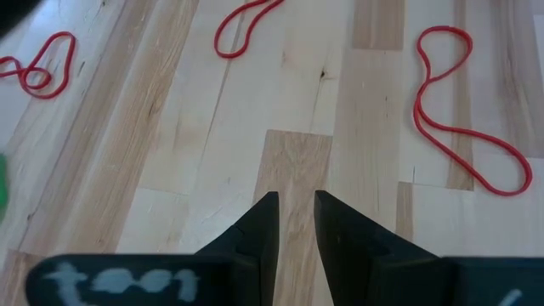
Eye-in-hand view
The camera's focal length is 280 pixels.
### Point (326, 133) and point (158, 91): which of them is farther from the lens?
Point (158, 91)

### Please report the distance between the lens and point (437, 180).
About 6.7 in

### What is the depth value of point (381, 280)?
About 2.1 in

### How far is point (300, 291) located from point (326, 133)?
About 4.0 in

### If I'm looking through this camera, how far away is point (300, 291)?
About 6.3 in

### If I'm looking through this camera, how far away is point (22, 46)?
About 10.5 in

